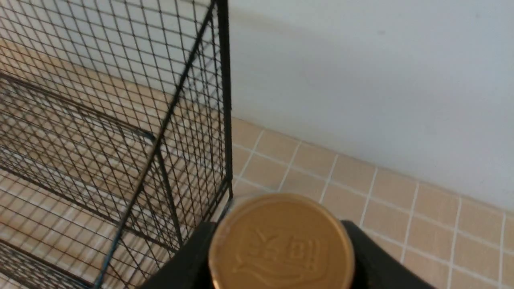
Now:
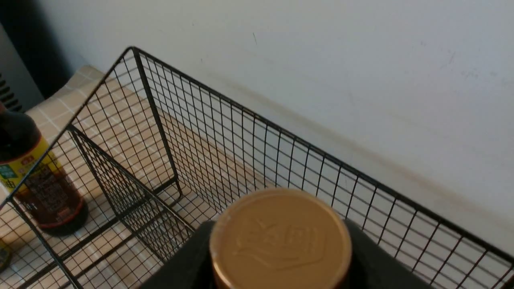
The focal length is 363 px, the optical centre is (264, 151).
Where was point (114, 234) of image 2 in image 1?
out of view
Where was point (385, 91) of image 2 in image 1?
out of view
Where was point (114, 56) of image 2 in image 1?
out of view
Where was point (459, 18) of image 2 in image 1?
out of view
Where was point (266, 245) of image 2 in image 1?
moved
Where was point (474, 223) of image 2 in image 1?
[248, 41]
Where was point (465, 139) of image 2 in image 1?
out of view
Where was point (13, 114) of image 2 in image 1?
out of view
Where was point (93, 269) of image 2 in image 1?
out of view
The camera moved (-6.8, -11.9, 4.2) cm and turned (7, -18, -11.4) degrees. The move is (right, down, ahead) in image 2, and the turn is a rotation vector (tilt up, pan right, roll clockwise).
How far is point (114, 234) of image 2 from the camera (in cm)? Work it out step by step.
Match in image 1: out of view, so can't triangulate
Depth by eye ≈ 49.2 cm
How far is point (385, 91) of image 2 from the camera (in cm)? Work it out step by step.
Match in image 1: out of view, so can't triangulate
Depth by eye ≈ 30.5 cm
